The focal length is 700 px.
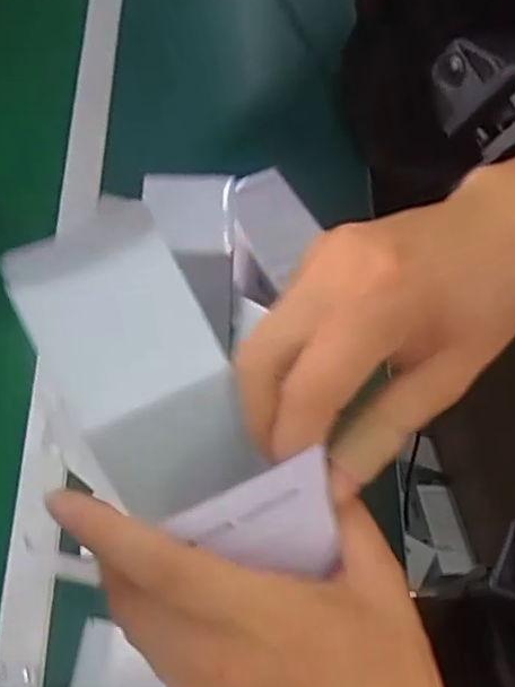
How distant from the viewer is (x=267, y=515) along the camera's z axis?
242 millimetres

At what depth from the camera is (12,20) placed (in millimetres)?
1337

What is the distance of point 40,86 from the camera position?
157.8 centimetres

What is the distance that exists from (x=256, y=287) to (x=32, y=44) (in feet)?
3.28

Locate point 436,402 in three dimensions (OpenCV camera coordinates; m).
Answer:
(0.063, 0.022, 0.251)

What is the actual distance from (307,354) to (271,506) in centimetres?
5.6

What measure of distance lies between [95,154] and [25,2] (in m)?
0.52

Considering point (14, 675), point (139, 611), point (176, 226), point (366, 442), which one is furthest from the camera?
point (176, 226)

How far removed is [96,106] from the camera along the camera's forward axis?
5.653 feet

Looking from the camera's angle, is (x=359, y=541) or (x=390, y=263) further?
(x=359, y=541)

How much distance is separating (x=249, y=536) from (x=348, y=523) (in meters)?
0.04

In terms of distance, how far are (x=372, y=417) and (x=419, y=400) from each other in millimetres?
17

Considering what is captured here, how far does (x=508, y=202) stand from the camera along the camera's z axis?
0.28 meters

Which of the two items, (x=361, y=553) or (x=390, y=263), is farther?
(x=361, y=553)

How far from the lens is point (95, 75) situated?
5.344 feet

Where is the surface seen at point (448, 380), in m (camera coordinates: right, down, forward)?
(0.067, 0.014, 0.252)

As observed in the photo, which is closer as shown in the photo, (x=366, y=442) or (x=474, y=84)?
(x=366, y=442)

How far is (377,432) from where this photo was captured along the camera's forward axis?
0.25m

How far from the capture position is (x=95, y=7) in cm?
143.0

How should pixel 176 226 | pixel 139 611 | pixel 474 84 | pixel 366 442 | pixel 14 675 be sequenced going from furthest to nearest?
pixel 176 226 → pixel 14 675 → pixel 474 84 → pixel 366 442 → pixel 139 611

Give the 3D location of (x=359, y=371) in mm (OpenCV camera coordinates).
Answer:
(33, 10, 229)

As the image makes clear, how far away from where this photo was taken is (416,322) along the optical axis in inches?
9.07
